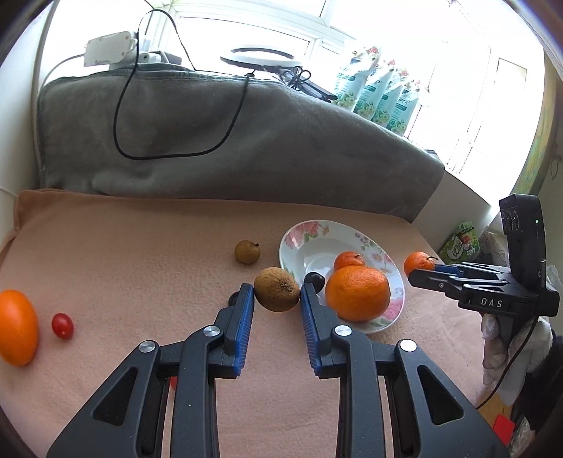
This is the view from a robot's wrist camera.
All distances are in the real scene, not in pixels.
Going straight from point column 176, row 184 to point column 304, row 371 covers 26.8 cm.
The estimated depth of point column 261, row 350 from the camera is 17.8 cm.
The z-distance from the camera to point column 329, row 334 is 7.6 cm.
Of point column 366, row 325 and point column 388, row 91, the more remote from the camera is point column 388, row 91.
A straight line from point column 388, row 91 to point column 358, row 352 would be 61.7 cm long.
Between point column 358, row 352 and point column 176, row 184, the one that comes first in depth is point column 358, row 352.
